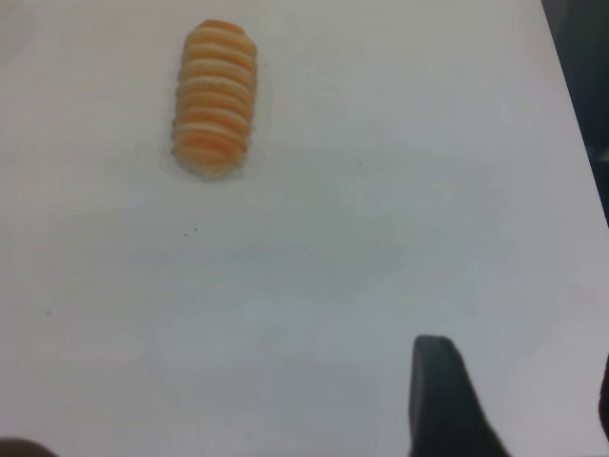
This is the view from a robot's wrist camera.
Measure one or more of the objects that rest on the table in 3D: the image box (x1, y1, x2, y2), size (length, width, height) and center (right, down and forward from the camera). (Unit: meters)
1. orange ridged bread roll: [173, 20, 257, 177]; [0.140, 0.062, 0.043]; [-0.074, -0.108, 0.490] m

